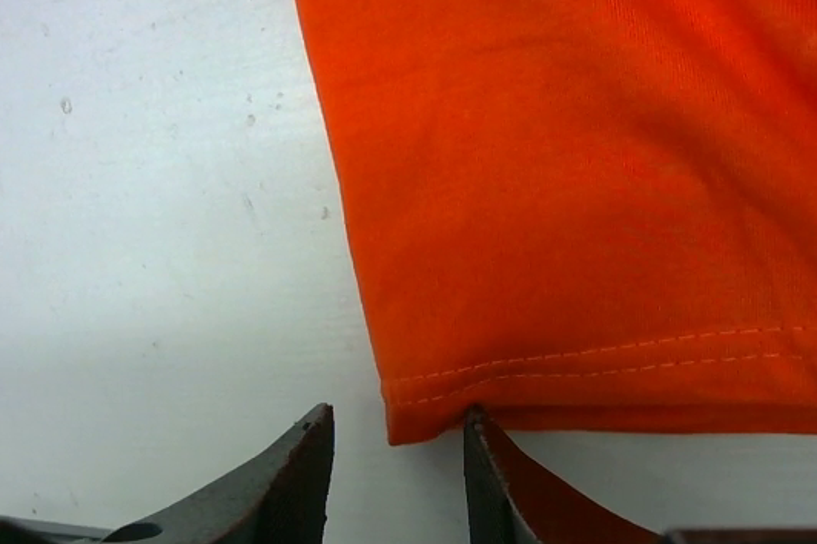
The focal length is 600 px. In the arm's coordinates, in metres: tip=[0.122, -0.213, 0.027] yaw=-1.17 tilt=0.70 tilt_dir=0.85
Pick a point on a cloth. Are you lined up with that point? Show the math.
Cloth: at (624, 189)
Spot straight below the gripper: (402, 441)
Offset right in the image ~ 0.050 m
Offset up in the image ~ 0.062 m
Image right, in the arm's axes = (cos(yaw), sin(yaw)) = (cos(-1.17), sin(-1.17)) = (0.390, -0.921)
Image up, in the arm's axes = (-sin(yaw), cos(yaw)) = (0.921, 0.390)
Move = offset right * image right + offset up * image up = 0.050 * (0.390, -0.921) + 0.062 * (0.921, 0.390) = (0.077, -0.022) m
Target = tip + move = (0.122, -0.213) + (0.077, -0.022) = (0.199, -0.235) m
Length of the move = sqrt(0.077**2 + (-0.022)**2) = 0.080 m
Lined up (within 0.02 m)? 0.080 >= 0.02, so no
